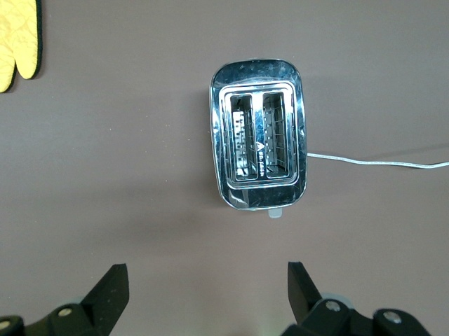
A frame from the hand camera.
**Question:** Still short of the toaster located at <257, 152> after the jaws advance 53 centimeters straight ahead? (Y/N)
**Answer:** N

**Question:** Where's the toaster located at <257, 152> relative to the claw, left or right?
**Answer:** To grasp the toaster located at <257, 152>, the jaws have to slide right.

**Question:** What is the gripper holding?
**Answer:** nothing, it's empty

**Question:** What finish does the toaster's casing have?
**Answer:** shiny, reflective metal

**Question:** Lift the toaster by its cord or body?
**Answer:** body

